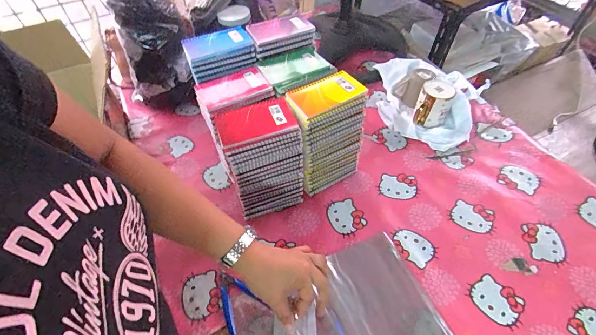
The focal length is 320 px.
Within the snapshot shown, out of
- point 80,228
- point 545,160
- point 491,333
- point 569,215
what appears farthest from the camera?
point 545,160

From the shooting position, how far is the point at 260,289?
398mm

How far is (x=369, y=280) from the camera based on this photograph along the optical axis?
0.583 metres

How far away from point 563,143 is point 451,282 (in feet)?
3.270

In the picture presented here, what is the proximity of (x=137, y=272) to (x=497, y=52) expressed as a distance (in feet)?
4.183

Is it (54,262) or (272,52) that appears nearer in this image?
(54,262)

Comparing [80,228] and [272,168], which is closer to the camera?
[80,228]

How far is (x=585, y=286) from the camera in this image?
1.825 feet

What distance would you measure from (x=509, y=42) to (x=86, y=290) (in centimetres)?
141.7

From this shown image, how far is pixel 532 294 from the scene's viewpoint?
21.71 inches

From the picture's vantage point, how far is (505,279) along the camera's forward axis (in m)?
0.570

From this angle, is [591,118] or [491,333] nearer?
[491,333]

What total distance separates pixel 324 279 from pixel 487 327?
0.313 metres

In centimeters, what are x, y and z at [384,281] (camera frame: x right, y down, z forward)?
(15.8, 20.9, 57.9)

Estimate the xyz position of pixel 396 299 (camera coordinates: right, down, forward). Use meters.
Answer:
(0.175, 0.234, 0.559)

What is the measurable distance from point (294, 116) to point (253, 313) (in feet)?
1.159

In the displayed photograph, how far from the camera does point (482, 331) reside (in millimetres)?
520

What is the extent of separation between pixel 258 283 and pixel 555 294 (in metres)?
0.527

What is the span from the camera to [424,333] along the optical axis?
1.704 ft

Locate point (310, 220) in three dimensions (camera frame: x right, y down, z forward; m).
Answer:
(0.026, 0.113, 0.666)

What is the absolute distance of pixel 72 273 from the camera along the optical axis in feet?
0.673

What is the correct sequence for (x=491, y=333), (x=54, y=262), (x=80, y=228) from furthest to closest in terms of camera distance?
(x=491, y=333)
(x=80, y=228)
(x=54, y=262)

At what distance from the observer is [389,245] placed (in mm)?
616
